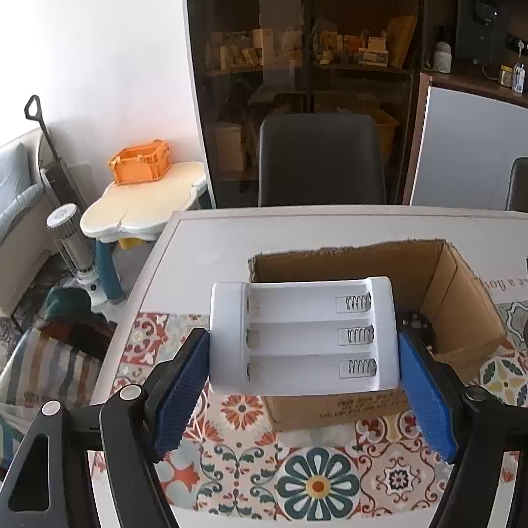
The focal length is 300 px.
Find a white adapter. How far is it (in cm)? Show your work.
Pixel: (280, 338)
Edges: (301, 282), (304, 394)
Apparent size = sqrt((304 - 301)^2 + (394 - 282)^2) = 112 px
Actual size: about 4.4 cm
Depth = focal length * actual size / apparent size = 300 * 4.4 / 112 = 11.8 cm
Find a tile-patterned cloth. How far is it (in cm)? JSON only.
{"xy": [231, 465], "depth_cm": 28.0}
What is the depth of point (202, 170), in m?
1.398
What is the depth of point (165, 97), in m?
1.269
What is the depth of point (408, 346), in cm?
9.9
